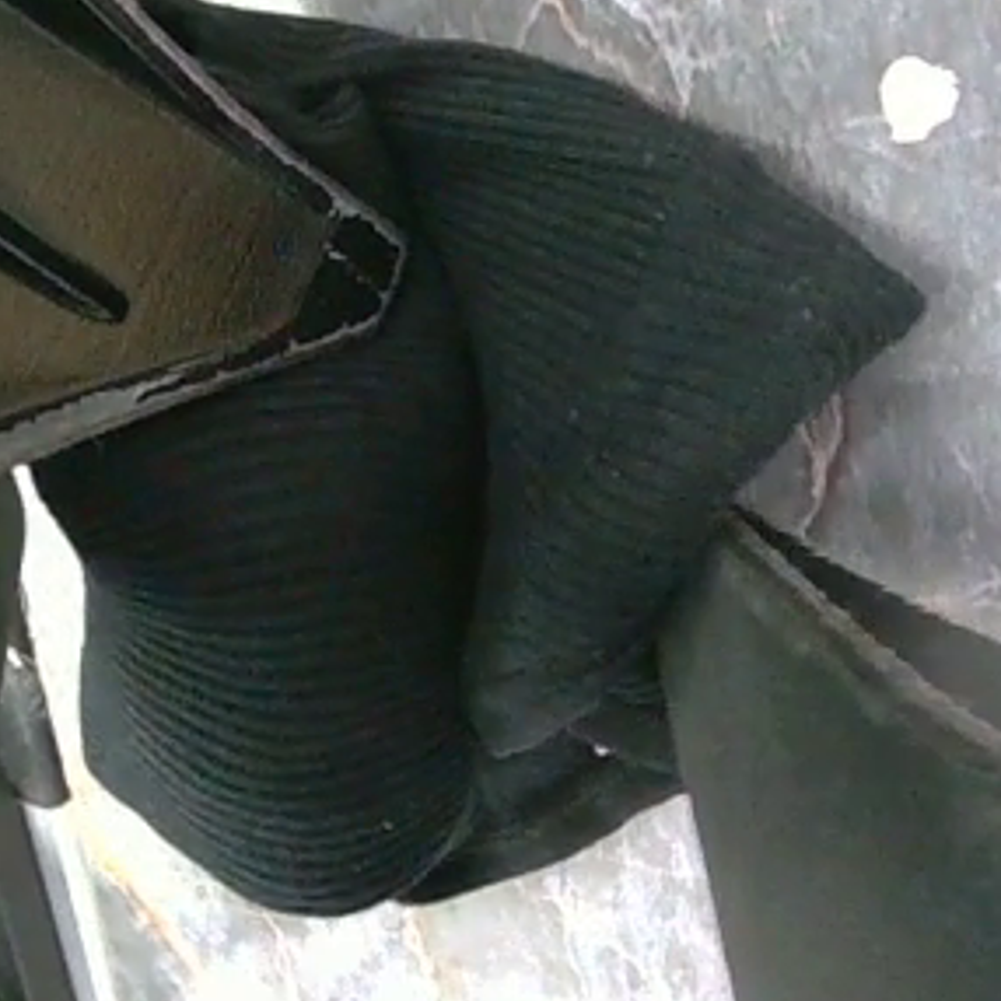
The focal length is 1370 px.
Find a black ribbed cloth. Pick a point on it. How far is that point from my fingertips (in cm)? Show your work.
Where the fingertips would meet: pixel (332, 506), depth ≈ 14.9 cm
Black ribbed cloth: pixel (383, 572), depth ≈ 14.2 cm
Forward = object depth - fingertip depth = 14.2 - 14.9 = -0.7 cm
Right of the fingertips ≈ 0.5 cm
Down from the fingertips ≈ 0.6 cm
Distance = √(forward² + right² + down²) = √((-0.7)² + 0.5² + 0.6²) = 1.0 cm
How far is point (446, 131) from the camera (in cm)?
13.8
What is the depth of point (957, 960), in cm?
7.6
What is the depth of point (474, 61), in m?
0.14
